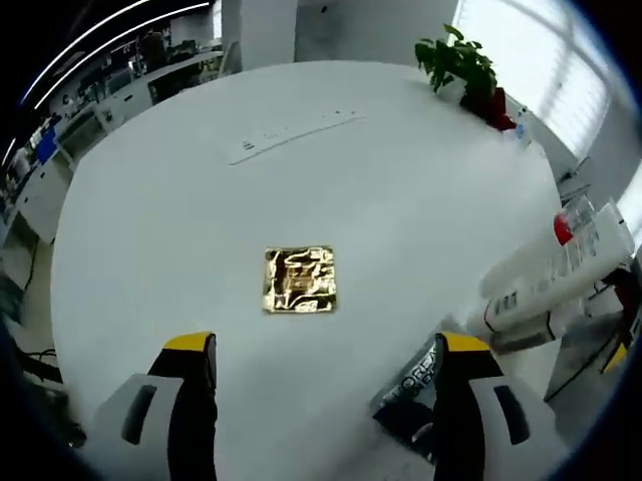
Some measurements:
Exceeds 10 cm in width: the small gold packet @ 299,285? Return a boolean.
False
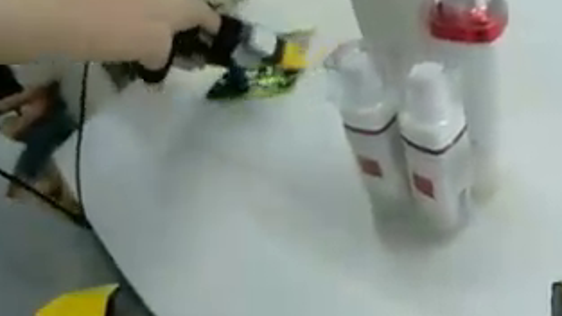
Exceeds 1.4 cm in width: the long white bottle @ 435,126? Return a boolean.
True
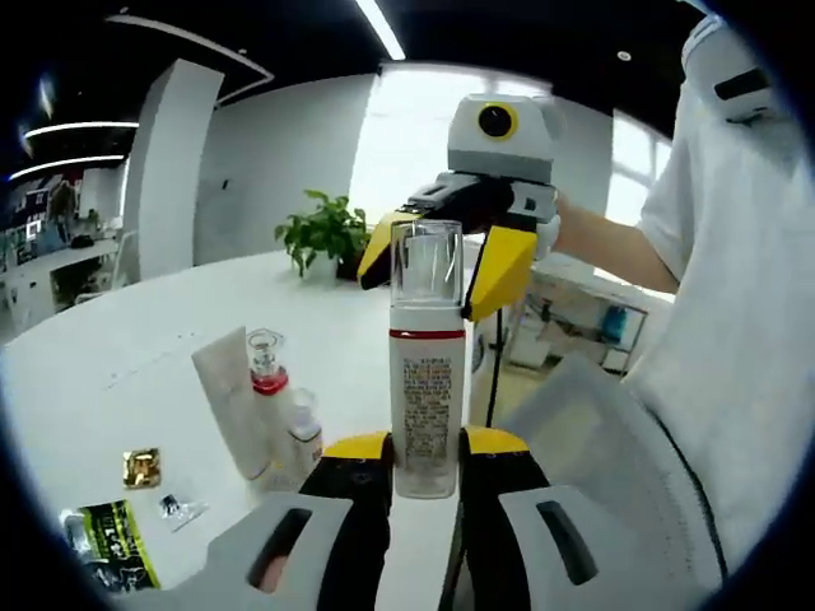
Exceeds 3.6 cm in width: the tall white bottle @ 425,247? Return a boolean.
False
